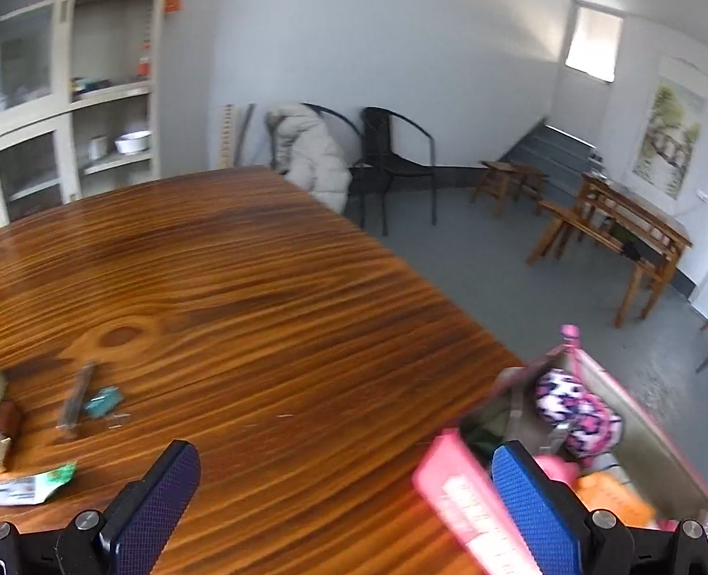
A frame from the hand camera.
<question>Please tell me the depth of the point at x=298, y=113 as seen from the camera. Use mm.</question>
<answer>From the viewpoint of this photo, the point at x=298, y=113 is 1675mm away.</answer>
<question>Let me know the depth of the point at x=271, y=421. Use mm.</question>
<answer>The picture puts the point at x=271, y=421 at a depth of 236mm.</answer>
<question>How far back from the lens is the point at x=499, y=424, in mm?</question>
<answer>The point at x=499, y=424 lies at roughly 255mm from the camera.</answer>
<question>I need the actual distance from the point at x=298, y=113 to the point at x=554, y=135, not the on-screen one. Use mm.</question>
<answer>The point at x=298, y=113 and the point at x=554, y=135 are 3432mm apart.</answer>
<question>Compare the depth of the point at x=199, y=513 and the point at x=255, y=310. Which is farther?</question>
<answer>Of the point at x=199, y=513 and the point at x=255, y=310, the one sitting further away is the point at x=255, y=310.</answer>
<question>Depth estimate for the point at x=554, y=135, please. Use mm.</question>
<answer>The point at x=554, y=135 has a depth from the camera of 3591mm.</answer>
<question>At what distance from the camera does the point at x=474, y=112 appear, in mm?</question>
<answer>The distance from the camera to the point at x=474, y=112 is 2904mm.</answer>
